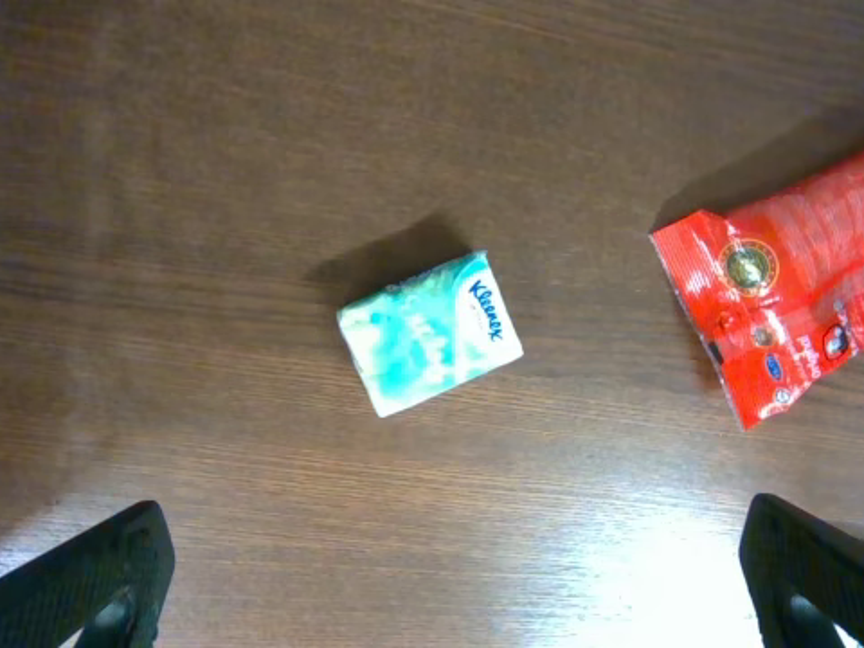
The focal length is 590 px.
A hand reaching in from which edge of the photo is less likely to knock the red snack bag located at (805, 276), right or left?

left

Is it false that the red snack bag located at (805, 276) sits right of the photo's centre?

no

